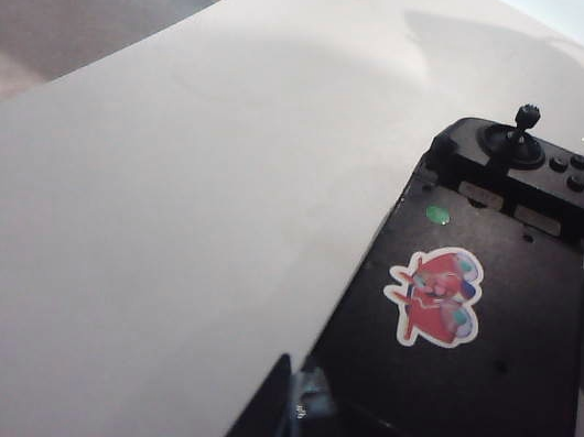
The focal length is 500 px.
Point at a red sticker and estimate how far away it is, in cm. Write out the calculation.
Location: (435, 296)
Endpoints: (384, 294), (479, 299)
Apparent span = sqrt((479 - 384)^2 + (299 - 294)^2) = 95 px
Actual span: about 3.6 cm
Distance from the camera = focal length * actual span / apparent span = 500 * 3.6 / 95 = 18.9 cm
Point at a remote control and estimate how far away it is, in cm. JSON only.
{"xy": [466, 350], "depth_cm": 16.5}
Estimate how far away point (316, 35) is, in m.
0.338
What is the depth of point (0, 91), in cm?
112.1
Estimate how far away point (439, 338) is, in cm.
16.6
